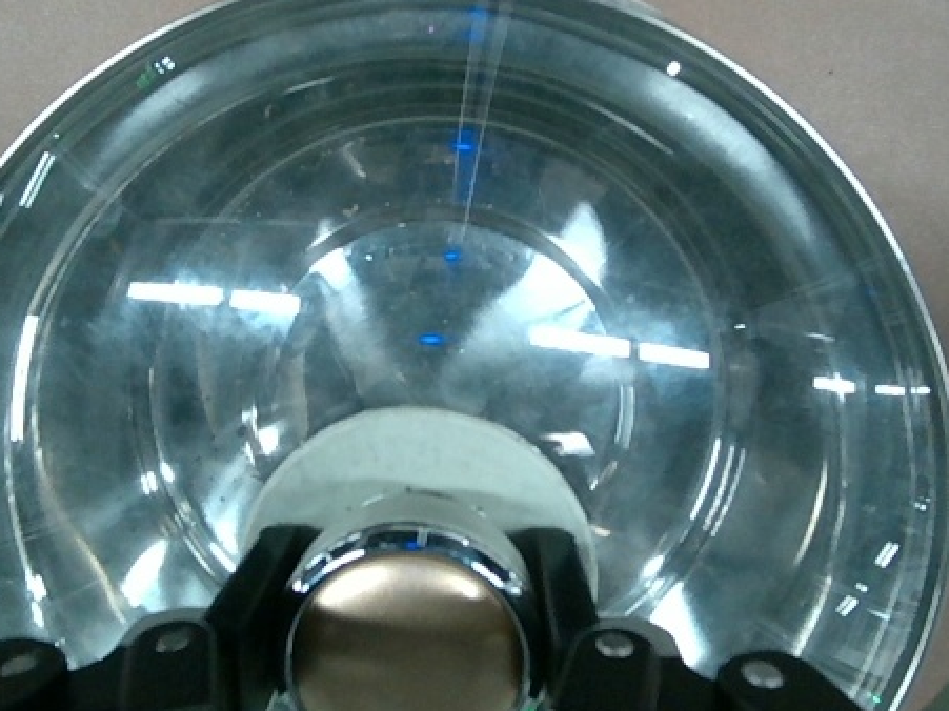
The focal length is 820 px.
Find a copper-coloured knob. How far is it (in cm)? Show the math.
Location: (402, 653)
Endpoints: (289, 661), (525, 661)
Size in pixels = 525 - 289 = 236 px
Physical size ~ 3.8 cm
Distance from the camera = focal length * physical size / size in pixels = 820 * 3.8 / 236 = 13.2 cm
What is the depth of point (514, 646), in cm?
13.2
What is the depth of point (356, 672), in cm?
13.2
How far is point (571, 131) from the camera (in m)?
0.187
